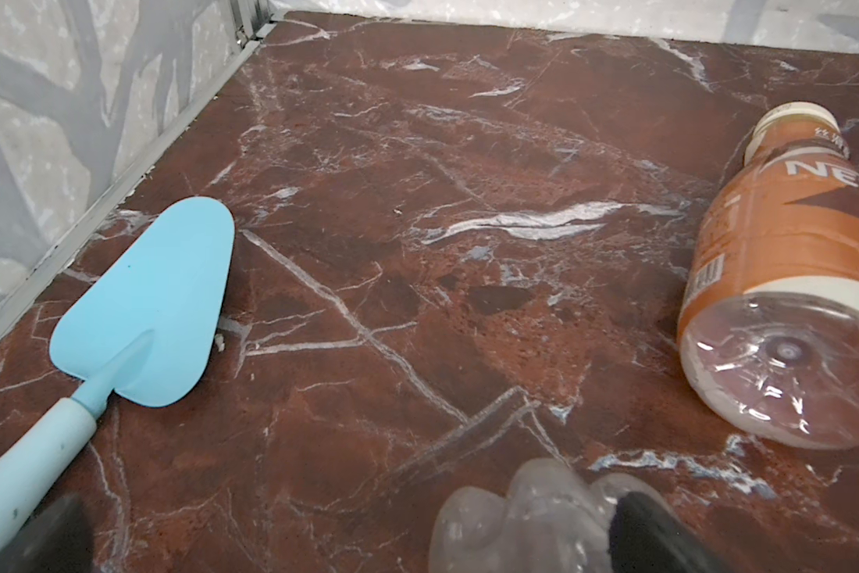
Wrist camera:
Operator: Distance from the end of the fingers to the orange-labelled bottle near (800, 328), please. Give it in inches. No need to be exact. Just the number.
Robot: 6
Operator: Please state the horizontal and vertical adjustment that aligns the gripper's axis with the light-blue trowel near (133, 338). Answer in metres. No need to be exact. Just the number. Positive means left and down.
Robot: (+0.09, +0.05)
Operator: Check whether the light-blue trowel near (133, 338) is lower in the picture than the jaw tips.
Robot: no
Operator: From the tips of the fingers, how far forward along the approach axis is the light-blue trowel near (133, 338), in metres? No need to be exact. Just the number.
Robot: 0.12
